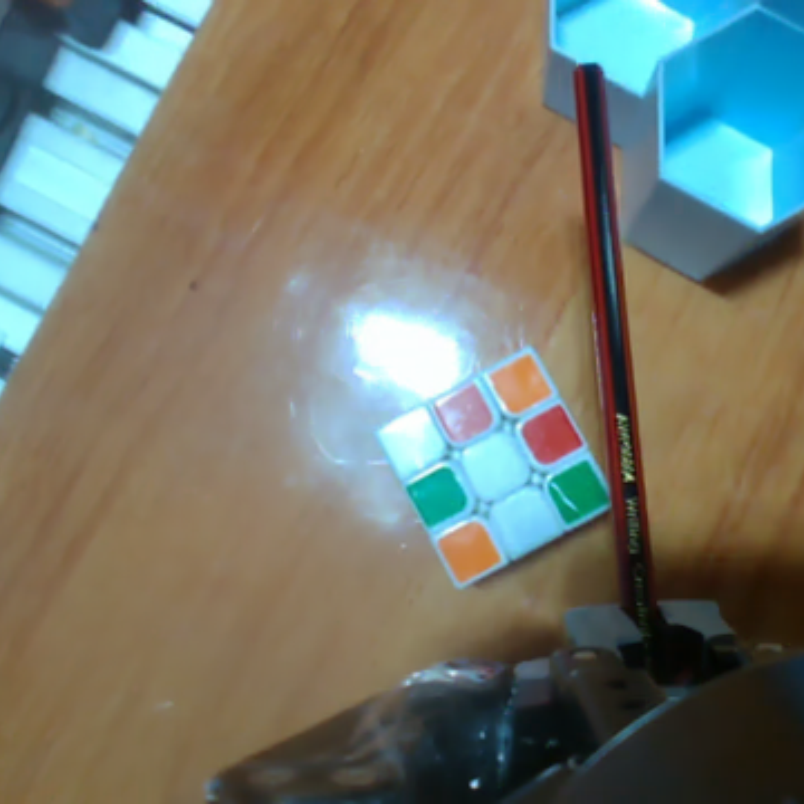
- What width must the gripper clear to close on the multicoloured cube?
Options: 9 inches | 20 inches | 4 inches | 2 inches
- 2 inches
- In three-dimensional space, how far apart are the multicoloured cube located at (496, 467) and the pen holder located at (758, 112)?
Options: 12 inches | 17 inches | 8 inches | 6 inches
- 6 inches
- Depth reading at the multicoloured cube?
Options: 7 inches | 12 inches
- 12 inches
